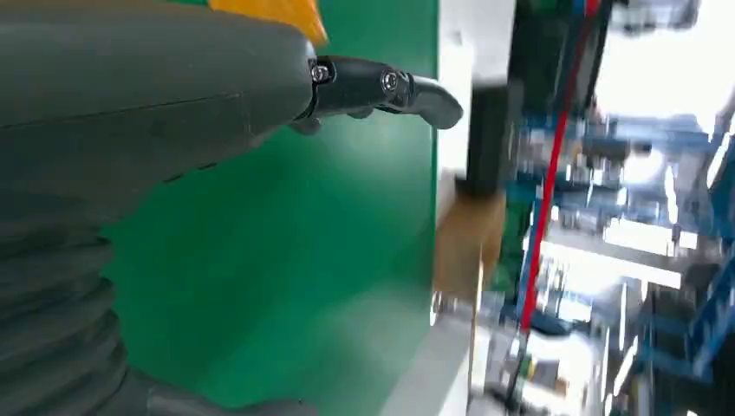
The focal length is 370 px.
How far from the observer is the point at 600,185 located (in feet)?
7.82

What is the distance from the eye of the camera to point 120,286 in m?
0.27

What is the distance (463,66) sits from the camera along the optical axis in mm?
664

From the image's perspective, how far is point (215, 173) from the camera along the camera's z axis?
1.038 feet
